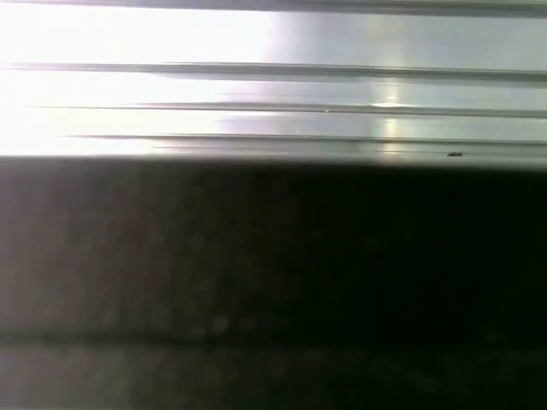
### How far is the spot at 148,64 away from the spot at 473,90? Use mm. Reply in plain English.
Measured in 3D, the distance from the spot at 148,64 to the spot at 473,90 is 183mm.

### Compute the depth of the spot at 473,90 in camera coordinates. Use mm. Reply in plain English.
Along the camera's viewing axis, the spot at 473,90 is 190mm out.

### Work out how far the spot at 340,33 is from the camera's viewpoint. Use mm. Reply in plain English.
The camera is separated from the spot at 340,33 by 188mm.

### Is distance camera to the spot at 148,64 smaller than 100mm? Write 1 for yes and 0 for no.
0

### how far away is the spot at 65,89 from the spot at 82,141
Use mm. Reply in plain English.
The estimated distance from the spot at 65,89 to the spot at 82,141 is 30mm.

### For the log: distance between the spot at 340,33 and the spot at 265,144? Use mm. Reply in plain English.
The actual distance between the spot at 340,33 and the spot at 265,144 is close to 75mm.

